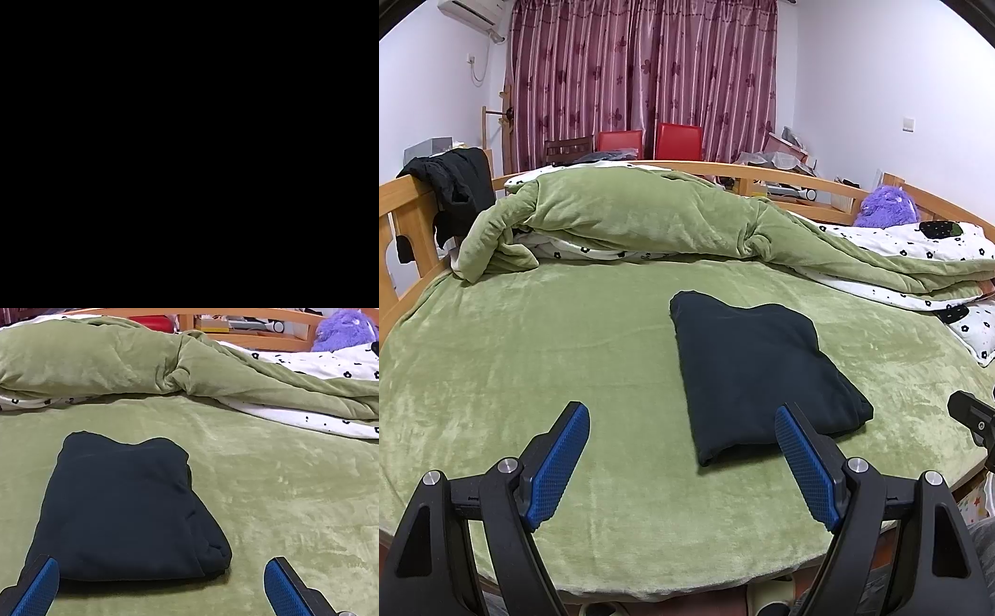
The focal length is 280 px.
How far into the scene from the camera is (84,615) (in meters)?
0.304

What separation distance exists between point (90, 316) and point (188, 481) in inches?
30.65

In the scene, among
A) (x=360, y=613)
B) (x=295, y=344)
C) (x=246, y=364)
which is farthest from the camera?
(x=295, y=344)

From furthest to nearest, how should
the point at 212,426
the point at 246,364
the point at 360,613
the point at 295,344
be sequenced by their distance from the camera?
the point at 295,344
the point at 246,364
the point at 212,426
the point at 360,613

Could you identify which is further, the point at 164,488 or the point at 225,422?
the point at 225,422

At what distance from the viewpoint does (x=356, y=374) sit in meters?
0.725

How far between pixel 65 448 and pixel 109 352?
0.398m

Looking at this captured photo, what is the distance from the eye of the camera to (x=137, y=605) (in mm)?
324

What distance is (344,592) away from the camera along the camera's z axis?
1.106 ft

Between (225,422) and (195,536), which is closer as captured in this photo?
(195,536)

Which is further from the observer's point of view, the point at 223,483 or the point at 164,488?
the point at 223,483

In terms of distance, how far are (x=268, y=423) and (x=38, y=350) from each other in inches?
27.09

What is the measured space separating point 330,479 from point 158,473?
1.199ft

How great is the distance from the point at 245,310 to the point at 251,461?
34.65 inches

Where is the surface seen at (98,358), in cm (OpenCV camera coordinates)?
(-26.0, -30.5, 75.9)

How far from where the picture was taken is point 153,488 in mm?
433

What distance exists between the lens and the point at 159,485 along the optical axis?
44.0cm

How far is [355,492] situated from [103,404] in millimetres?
699

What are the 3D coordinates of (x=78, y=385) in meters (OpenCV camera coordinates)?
(-0.316, -0.226, 0.756)

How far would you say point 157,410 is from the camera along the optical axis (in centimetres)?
77.3

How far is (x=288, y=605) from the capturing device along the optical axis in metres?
0.089

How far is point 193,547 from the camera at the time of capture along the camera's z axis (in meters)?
0.343

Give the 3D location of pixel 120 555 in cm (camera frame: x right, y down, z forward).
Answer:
(-8.4, 11.4, 32.7)
